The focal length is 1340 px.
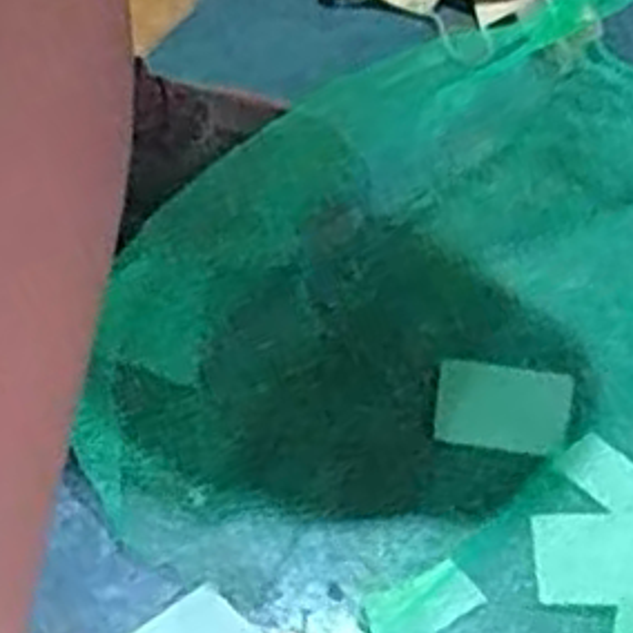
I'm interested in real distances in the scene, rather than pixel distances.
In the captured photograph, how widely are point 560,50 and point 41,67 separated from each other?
423 millimetres

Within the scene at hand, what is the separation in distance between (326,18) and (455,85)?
0.11 meters

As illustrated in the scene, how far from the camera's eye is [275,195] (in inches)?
23.89

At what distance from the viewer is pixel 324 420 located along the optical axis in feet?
1.81

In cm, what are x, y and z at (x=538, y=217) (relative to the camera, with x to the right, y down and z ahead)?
(10.3, -4.6, 63.4)

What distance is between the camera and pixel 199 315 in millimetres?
567

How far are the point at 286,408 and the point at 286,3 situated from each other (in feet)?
1.02

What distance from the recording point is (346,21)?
757 millimetres

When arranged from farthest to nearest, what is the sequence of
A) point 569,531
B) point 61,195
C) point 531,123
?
point 531,123
point 569,531
point 61,195

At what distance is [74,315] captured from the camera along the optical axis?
336mm

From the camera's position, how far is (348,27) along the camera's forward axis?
753 millimetres

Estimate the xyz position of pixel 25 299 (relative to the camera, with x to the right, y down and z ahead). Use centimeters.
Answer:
(-7.1, -0.4, 32.6)

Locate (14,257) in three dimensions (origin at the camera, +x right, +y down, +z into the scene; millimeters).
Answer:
(-74, -14, 325)

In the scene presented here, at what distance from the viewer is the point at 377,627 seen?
487 millimetres

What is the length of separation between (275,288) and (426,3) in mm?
244

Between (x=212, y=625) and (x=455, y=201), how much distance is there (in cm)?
24.4

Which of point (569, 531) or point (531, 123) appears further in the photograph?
point (531, 123)

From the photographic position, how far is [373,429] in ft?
1.81

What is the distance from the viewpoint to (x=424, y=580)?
500 mm

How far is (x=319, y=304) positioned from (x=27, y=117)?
0.27 metres

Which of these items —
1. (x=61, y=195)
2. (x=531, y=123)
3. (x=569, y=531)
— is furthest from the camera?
(x=531, y=123)

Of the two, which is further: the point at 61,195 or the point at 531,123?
the point at 531,123
